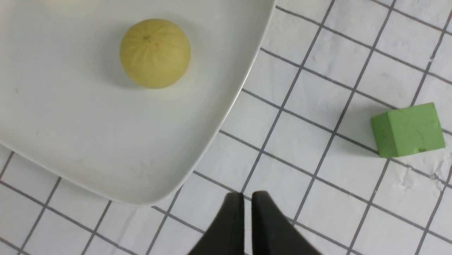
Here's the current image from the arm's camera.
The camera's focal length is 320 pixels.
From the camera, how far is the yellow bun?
23.4 cm
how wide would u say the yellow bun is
5.2 cm
